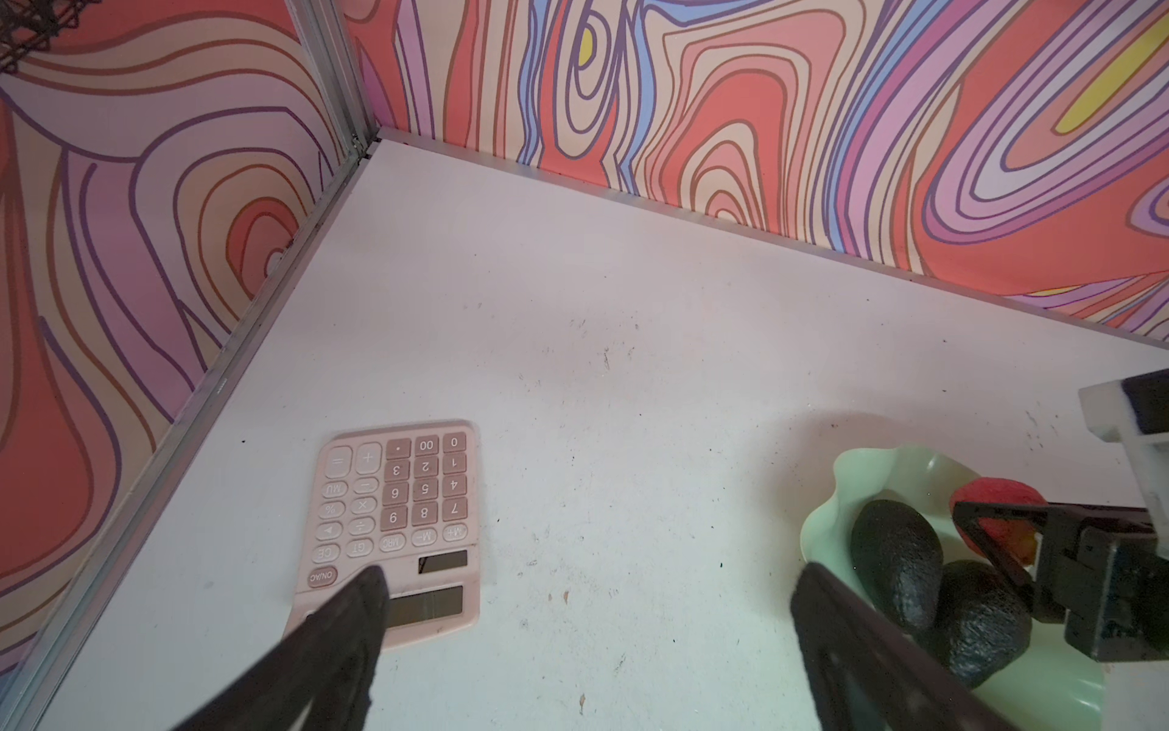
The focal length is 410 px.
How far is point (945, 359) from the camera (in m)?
0.488
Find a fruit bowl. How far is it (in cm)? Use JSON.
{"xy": [1045, 691], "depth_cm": 30.9}
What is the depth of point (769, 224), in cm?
55.0
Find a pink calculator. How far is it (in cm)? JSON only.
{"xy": [396, 480], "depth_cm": 31.6}
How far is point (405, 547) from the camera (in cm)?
29.3
